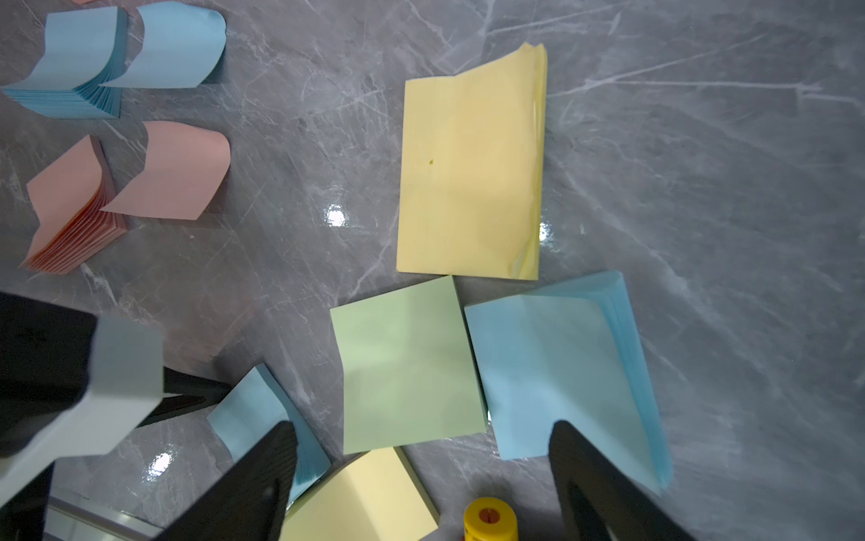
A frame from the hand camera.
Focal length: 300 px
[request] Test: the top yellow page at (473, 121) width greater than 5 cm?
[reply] Yes
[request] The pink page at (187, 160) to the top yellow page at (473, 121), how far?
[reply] ~20.2 cm
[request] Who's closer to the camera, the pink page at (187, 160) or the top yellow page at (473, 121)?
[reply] The top yellow page
